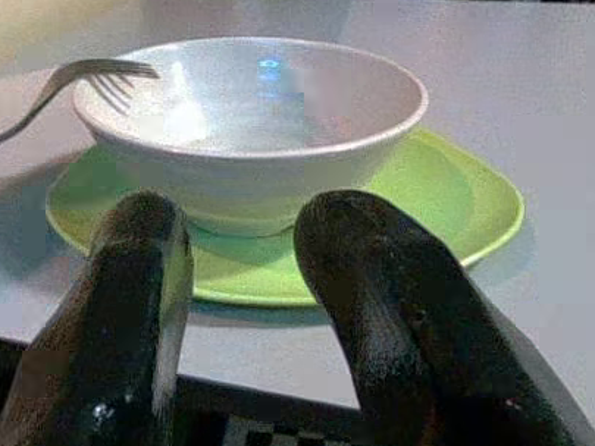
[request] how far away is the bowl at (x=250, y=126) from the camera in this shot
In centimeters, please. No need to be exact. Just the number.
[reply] 33
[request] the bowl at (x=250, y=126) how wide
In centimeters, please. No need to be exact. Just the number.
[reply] 12
